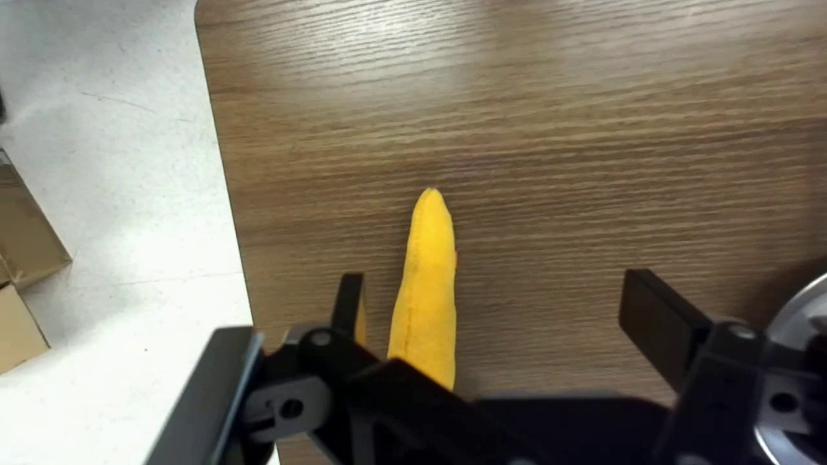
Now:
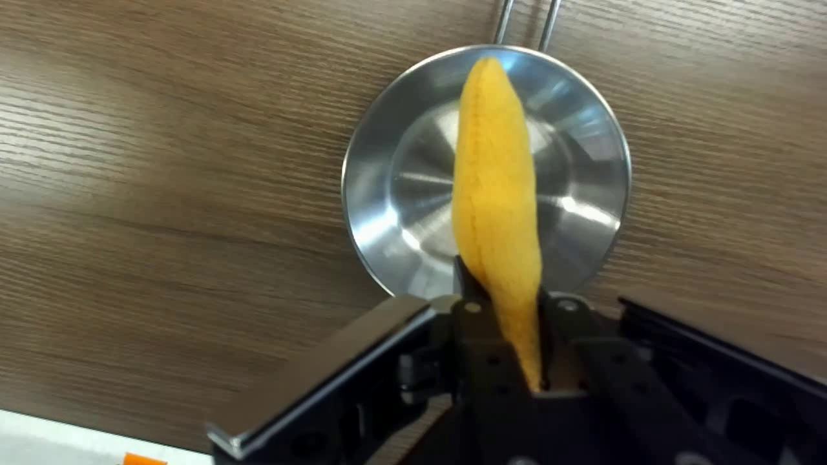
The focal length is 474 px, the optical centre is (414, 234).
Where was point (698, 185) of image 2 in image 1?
out of view
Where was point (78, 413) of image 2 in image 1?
out of view
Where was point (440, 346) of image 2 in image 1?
on the gripper
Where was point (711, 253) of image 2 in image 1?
out of view
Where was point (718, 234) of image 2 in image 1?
out of view
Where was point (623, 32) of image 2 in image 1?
out of view
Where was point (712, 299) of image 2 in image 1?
out of view
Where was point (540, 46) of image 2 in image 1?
out of view
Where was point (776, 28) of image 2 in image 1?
out of view
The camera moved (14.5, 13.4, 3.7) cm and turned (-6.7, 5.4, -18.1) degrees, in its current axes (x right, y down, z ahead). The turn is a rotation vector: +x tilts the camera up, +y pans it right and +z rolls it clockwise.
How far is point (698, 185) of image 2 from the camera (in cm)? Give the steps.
In image 1: out of view, so can't triangulate
Depth by eye ≈ 25.0 cm
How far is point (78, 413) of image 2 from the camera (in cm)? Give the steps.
In image 1: out of view, so can't triangulate
Depth by eye ≈ 31.8 cm
